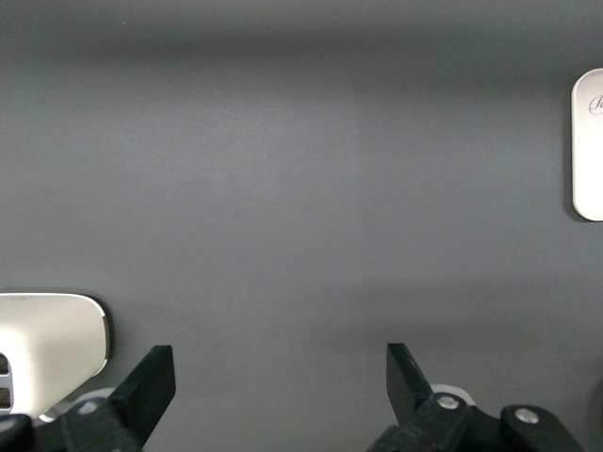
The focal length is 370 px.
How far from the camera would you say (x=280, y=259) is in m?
0.571

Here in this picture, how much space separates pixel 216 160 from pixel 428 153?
324mm

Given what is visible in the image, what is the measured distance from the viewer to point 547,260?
55.7cm

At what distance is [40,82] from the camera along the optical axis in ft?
1.845

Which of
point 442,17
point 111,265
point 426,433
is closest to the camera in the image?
point 426,433

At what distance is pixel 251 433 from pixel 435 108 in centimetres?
59.1

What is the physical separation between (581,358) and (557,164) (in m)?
0.305

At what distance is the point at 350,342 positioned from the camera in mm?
576

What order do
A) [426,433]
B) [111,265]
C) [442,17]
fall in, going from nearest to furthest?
1. [426,433]
2. [442,17]
3. [111,265]

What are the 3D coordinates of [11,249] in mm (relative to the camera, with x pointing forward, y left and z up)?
(583, 472, -31)

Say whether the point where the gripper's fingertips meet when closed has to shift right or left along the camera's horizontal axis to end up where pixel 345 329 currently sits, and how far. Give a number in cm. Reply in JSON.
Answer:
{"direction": "right", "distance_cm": 7.5}

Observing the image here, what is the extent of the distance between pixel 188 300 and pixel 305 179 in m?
0.267

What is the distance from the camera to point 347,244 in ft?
1.857

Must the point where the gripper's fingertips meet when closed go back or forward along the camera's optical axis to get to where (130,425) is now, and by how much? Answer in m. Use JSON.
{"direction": "back", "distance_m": 0.049}

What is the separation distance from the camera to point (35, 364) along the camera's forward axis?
16.79 inches

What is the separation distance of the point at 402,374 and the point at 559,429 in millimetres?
44

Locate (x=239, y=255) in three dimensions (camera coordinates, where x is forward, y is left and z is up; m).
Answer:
(0.572, 0.101, -0.040)

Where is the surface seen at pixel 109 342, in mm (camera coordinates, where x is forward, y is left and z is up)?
(579, 311, -179)

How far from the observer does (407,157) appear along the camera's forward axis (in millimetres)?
553

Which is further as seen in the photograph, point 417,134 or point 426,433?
point 417,134

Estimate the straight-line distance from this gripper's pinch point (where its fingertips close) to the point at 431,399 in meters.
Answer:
0.075

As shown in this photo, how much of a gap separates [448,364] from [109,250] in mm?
566

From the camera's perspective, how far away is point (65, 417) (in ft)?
0.338

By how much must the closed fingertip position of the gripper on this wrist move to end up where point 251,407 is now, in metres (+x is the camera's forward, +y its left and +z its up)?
(0.426, 0.076, -0.226)

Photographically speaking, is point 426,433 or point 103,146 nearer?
point 426,433

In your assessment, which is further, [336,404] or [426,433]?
[336,404]

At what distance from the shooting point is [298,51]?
54.7 cm
